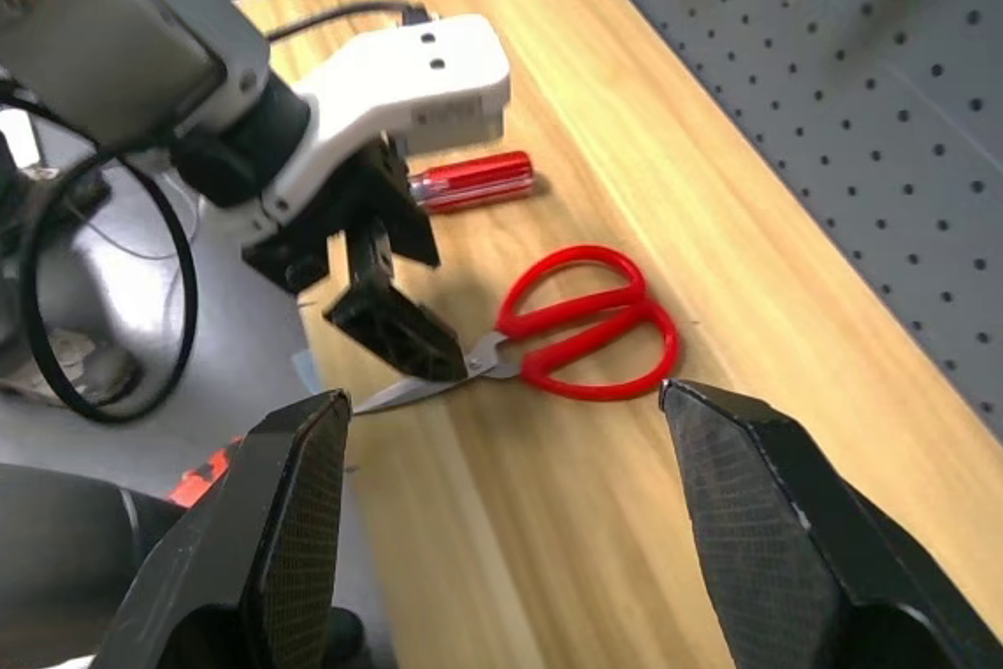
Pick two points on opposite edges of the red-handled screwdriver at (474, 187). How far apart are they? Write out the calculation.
Real size ≈ 2.5 cm
Edge pixels: (469, 161), (478, 205)
Size in pixels = √((478 − 469)² + (205 − 161)²) = 45 px
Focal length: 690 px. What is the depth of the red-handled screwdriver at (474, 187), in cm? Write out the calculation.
Distance from the camera = focal length × real size / size in pixels = 690 × 2.5 / 45 = 38.3 cm
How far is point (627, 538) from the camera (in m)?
0.29
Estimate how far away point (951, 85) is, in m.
0.28
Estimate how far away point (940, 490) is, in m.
0.30
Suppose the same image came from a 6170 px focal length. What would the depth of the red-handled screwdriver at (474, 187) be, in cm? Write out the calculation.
Distance from the camera = focal length × real size / size in pixels = 6170 × 2.5 / 45 = 342.8 cm
